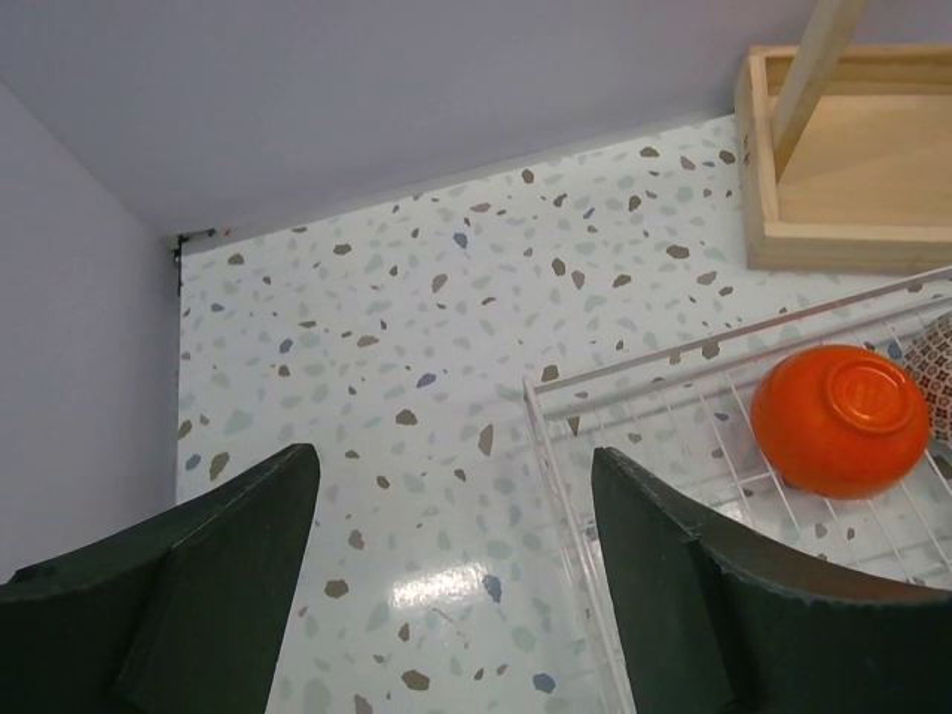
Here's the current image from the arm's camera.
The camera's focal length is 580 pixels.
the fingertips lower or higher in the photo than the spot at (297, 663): higher
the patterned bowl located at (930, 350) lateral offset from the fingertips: right by 319 millimeters
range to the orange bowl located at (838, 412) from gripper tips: 309 millimeters
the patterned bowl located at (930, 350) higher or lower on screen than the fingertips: higher
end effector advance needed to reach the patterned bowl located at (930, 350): 188 millimeters
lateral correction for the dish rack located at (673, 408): right
